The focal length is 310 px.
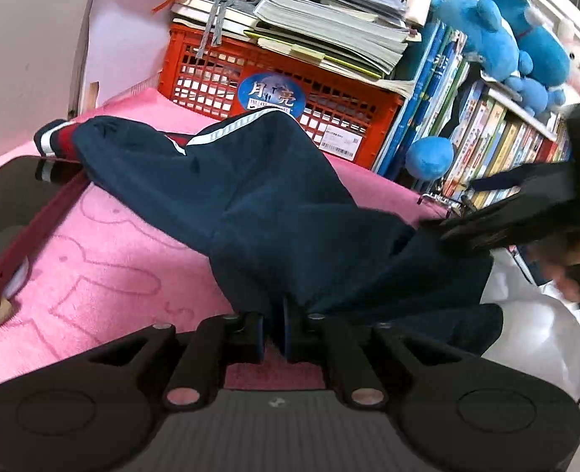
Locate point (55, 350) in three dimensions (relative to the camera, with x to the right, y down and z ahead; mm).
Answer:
(-90, 45, 91)

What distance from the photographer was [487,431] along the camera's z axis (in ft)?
0.141

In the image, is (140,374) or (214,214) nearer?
(140,374)

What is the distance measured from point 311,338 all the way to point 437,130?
1.545 ft

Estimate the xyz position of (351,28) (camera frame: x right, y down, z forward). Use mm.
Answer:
(81, -263, 332)

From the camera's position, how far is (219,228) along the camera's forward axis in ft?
0.534

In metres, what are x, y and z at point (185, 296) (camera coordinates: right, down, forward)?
(-0.051, 0.029, 0.145)

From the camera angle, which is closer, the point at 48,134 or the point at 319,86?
the point at 48,134

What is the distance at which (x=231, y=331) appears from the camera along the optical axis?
9.8cm

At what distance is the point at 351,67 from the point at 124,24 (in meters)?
0.292

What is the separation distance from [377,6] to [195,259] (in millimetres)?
409

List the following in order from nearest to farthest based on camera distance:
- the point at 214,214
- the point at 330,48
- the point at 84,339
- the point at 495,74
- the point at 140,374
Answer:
1. the point at 140,374
2. the point at 84,339
3. the point at 214,214
4. the point at 330,48
5. the point at 495,74

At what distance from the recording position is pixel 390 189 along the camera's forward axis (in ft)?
1.445

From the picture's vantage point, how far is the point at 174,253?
6.58 inches

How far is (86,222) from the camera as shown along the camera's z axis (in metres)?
0.157

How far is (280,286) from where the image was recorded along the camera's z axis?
147 millimetres

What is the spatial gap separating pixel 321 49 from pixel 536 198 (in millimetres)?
313

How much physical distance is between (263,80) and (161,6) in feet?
0.639

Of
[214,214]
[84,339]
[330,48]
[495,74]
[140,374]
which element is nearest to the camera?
[140,374]

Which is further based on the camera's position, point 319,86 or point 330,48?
point 319,86

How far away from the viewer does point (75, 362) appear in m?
0.061

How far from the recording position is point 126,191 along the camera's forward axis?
0.171 m

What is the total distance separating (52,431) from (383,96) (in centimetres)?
48.2
